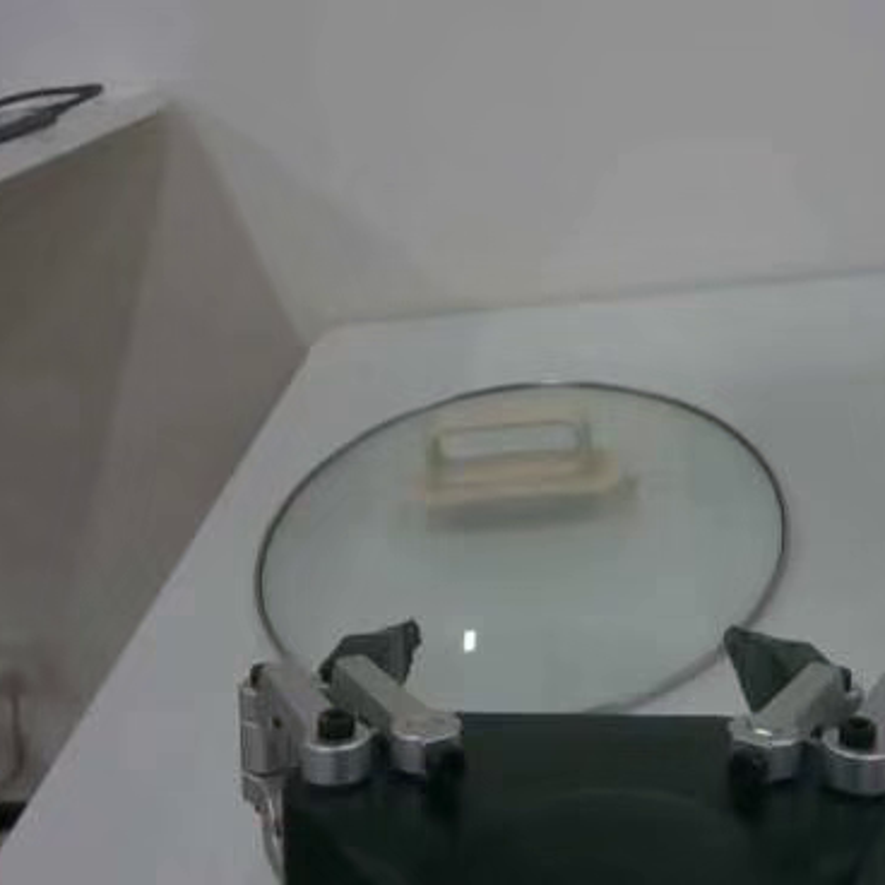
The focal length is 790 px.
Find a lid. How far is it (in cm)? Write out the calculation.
Pixel: (549, 518)
Edges: (263, 548), (785, 548)
Size in pixels = 785 - 263 = 522 px
True size: about 27.7 cm
Depth = focal length * true size / size in pixels = 790 * 27.7 / 522 = 41.9 cm
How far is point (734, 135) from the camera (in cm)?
58.9
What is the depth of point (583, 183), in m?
0.614
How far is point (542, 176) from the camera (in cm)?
61.3
